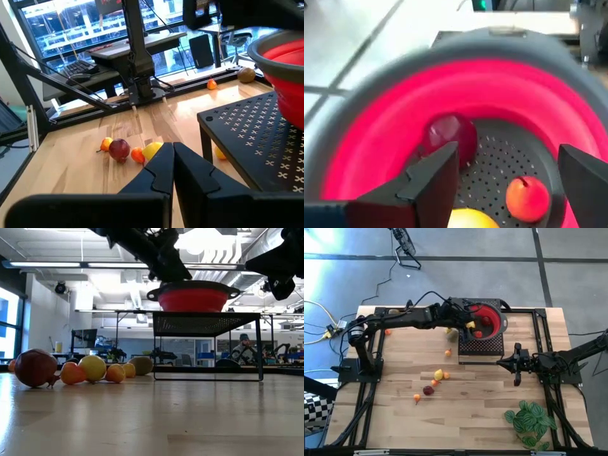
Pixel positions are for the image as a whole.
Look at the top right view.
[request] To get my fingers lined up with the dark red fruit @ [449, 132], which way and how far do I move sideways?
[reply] 0.042 metres to the left
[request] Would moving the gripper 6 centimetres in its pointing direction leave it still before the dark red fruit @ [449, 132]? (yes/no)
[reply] yes
